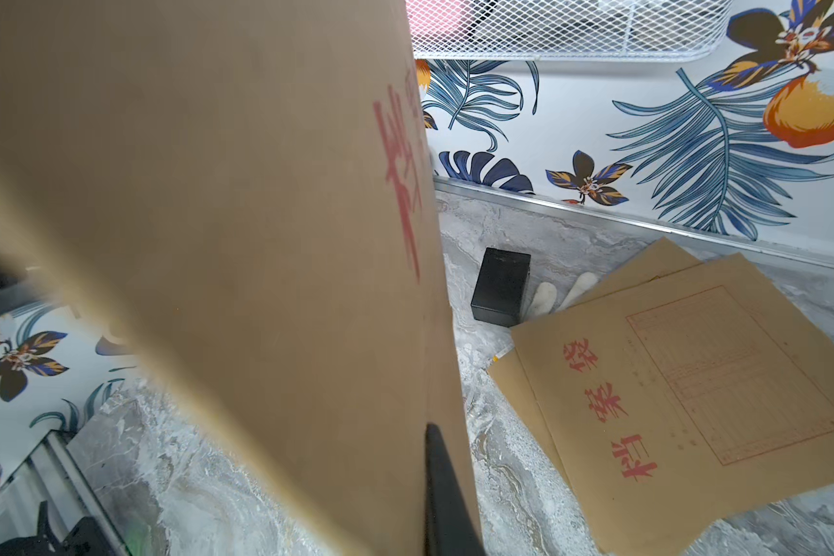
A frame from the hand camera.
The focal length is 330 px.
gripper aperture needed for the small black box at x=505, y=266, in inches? Somewhere near 3 inches.
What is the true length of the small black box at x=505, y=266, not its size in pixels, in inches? It's about 4 inches long.
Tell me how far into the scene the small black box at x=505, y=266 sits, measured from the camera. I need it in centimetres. 50 centimetres from the camera.
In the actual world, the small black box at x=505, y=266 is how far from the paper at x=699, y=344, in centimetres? approx 26 centimetres
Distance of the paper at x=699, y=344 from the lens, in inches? Roughly 16 inches.
